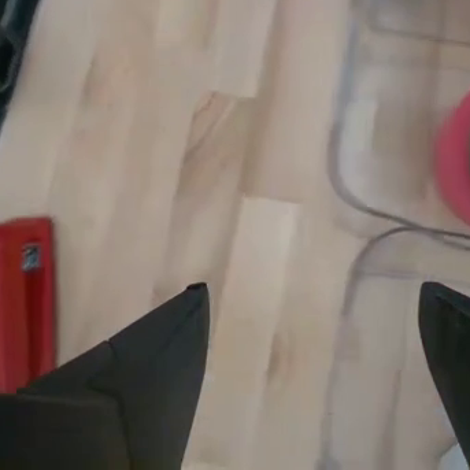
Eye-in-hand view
**Pulling the red stapler to centre it in the picture: is the leading edge its left or right side?**
Right.

**Annotating this image, I draw a line starting at the gripper and ending at the red stapler. Does it head left or right?**
Left.

